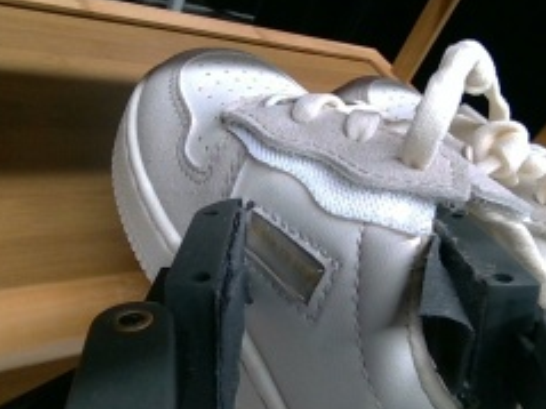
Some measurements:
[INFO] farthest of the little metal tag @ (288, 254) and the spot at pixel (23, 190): the spot at pixel (23, 190)
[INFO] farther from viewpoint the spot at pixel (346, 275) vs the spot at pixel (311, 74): the spot at pixel (311, 74)
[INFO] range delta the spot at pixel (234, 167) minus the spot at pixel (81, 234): -61 millimetres
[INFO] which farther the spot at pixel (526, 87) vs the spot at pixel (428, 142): the spot at pixel (526, 87)
